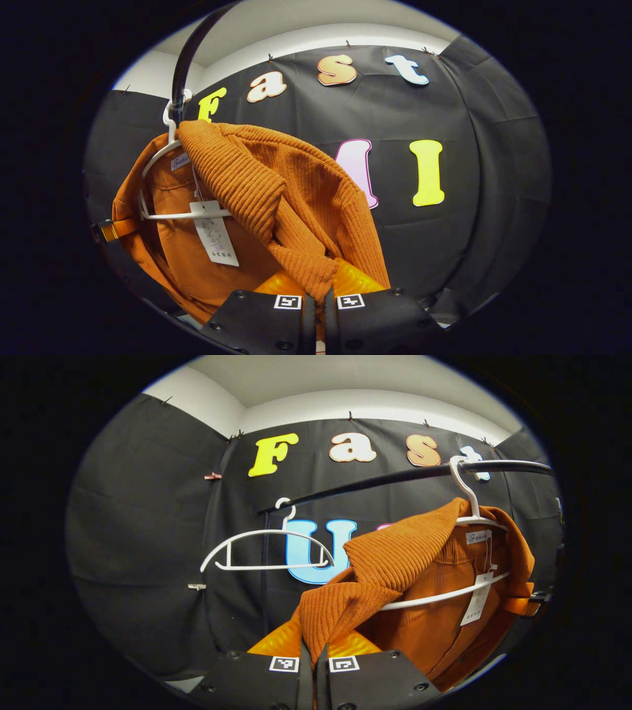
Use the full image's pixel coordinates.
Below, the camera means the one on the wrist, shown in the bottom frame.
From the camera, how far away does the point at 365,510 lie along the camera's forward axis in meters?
0.658

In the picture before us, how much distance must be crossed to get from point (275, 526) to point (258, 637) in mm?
659

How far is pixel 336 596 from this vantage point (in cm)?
10.4

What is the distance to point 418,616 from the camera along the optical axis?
0.408ft

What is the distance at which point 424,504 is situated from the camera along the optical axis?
60.1cm

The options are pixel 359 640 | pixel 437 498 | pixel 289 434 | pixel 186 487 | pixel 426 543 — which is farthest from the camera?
pixel 289 434

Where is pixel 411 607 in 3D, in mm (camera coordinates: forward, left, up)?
(128, -94, -83)

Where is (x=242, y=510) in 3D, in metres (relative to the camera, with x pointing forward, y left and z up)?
(0.795, 0.372, 0.127)

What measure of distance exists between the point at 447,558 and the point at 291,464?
2.651 feet

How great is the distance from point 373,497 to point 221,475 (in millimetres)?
902

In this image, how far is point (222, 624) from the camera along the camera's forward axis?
72.4 cm

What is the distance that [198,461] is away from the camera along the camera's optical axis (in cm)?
74.9

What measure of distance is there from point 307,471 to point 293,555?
443 millimetres

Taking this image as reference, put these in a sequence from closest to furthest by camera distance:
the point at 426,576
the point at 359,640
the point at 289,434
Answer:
the point at 359,640 → the point at 426,576 → the point at 289,434

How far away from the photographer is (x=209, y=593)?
751 mm

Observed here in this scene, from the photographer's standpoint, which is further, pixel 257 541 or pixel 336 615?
pixel 257 541

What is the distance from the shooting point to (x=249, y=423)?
4.425 ft

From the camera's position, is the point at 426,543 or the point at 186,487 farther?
the point at 186,487

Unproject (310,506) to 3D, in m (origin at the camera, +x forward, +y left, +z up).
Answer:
(0.711, 0.020, 0.126)

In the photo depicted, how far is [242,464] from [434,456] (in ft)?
3.541

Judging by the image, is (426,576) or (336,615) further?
(426,576)

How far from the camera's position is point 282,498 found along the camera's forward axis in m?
0.395

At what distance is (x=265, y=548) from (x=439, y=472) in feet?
1.600
